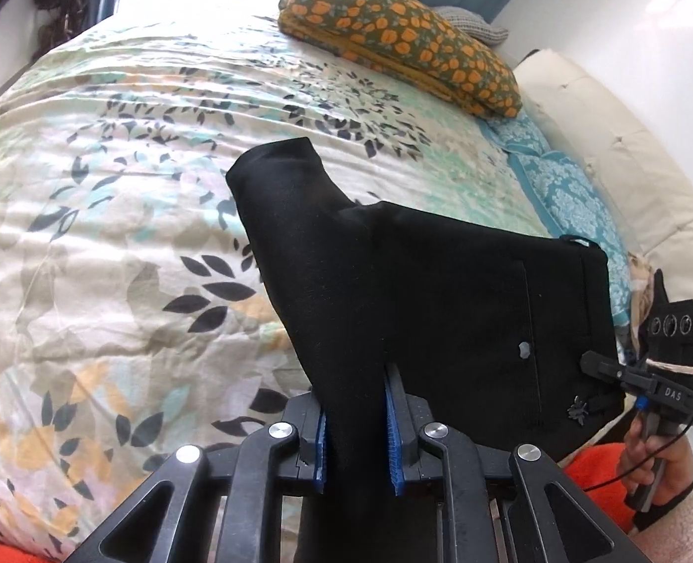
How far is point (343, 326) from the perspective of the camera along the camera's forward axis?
0.378ft

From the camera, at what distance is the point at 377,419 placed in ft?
0.329

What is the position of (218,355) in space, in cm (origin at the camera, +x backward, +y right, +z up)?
(-22.8, -10.4, -6.0)

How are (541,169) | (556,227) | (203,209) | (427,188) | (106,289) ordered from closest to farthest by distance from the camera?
(106,289) < (203,209) < (427,188) < (556,227) < (541,169)

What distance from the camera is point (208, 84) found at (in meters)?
0.424

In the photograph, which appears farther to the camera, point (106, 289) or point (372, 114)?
point (372, 114)

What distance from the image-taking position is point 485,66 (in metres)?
0.813

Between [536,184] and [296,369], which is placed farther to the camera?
[536,184]

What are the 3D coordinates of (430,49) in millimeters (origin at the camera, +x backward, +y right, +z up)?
(-753, 263, 755)

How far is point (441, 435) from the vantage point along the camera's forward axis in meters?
0.076

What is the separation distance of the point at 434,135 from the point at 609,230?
662 millimetres

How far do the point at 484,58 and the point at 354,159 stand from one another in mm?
848

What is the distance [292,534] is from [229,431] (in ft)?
0.313

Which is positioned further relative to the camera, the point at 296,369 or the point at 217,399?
the point at 296,369

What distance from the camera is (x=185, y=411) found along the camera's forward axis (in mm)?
192

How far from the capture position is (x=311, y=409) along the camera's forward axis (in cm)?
9.4

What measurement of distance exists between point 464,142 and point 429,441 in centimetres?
91.7

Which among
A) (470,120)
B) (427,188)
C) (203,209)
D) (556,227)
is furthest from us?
(470,120)

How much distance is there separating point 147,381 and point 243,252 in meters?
0.157

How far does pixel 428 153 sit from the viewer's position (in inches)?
25.47

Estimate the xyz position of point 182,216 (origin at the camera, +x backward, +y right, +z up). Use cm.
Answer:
(-28.0, -17.0, 6.8)

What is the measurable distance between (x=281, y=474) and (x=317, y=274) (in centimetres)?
7.7

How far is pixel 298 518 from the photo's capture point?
0.594 feet
